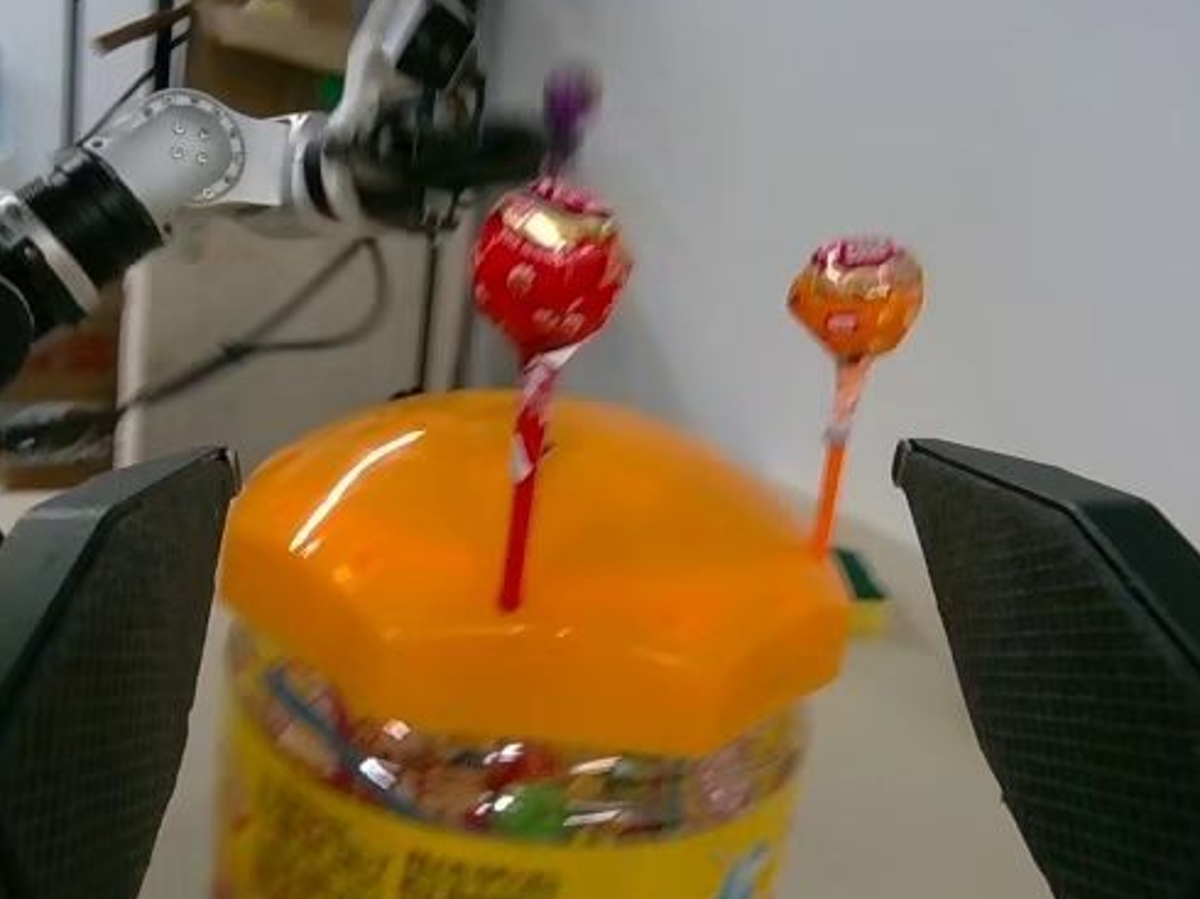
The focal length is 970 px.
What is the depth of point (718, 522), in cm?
20.0
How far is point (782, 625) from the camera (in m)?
0.183
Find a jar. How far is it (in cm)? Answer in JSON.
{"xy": [486, 807], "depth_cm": 17.2}
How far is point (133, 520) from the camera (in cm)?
7.5
